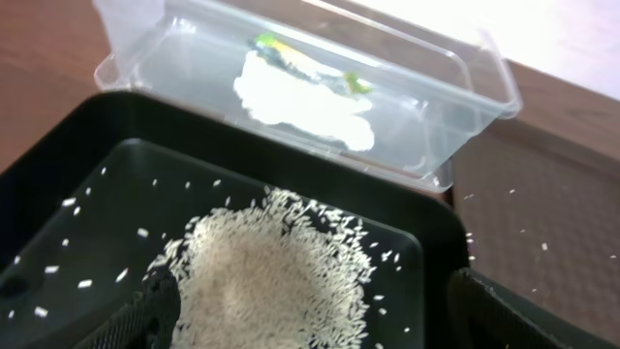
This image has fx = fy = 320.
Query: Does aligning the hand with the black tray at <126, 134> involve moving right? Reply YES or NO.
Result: NO
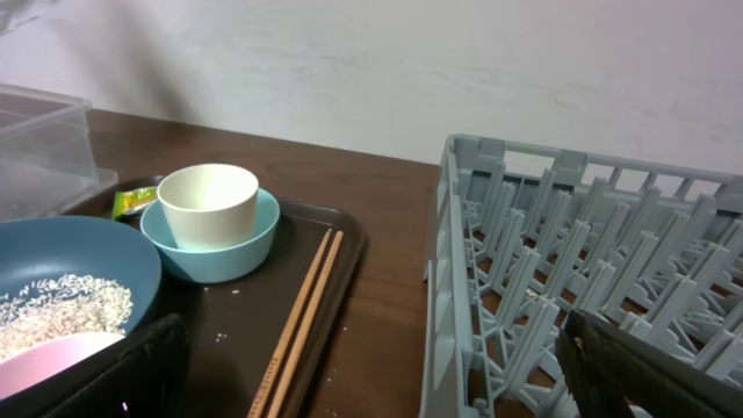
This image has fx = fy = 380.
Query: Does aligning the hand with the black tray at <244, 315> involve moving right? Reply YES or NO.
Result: NO
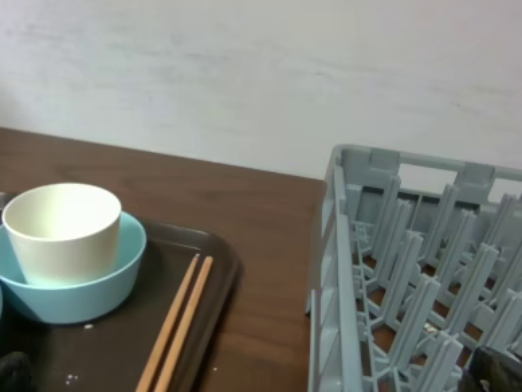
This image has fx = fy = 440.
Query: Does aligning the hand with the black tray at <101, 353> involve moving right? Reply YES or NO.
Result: NO
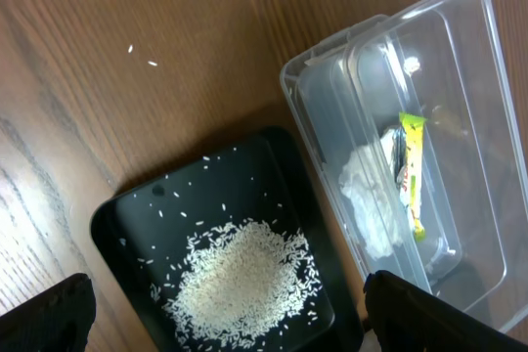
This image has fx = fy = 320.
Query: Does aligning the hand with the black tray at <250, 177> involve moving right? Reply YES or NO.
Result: YES
